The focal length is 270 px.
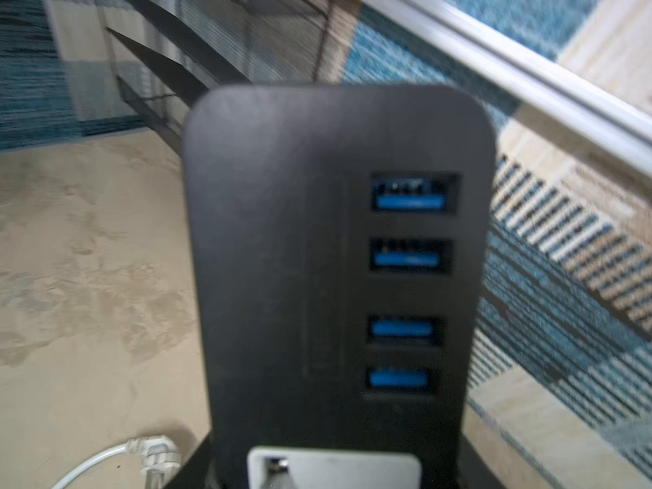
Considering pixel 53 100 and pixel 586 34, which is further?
pixel 53 100

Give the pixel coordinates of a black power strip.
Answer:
(286, 254)

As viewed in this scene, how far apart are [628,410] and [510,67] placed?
387 millimetres

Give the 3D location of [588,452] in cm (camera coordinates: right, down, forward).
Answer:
(35.2, 26.0, 36.0)

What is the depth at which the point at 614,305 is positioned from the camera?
0.287 meters

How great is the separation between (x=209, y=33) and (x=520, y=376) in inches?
28.30

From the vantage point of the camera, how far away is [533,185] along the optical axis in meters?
0.294

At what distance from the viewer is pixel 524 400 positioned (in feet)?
1.290

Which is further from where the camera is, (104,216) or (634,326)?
(104,216)

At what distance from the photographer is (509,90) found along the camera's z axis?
250 mm

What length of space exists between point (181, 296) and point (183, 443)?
0.174m

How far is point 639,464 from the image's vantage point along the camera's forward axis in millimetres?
326

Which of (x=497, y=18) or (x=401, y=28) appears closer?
(x=497, y=18)

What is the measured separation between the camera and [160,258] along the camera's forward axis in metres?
0.432

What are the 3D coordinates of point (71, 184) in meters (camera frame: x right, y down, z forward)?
(-0.420, -0.093, 0.465)

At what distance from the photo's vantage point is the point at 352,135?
46 mm

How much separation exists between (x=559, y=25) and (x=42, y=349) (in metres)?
0.605

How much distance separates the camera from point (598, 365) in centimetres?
31.7
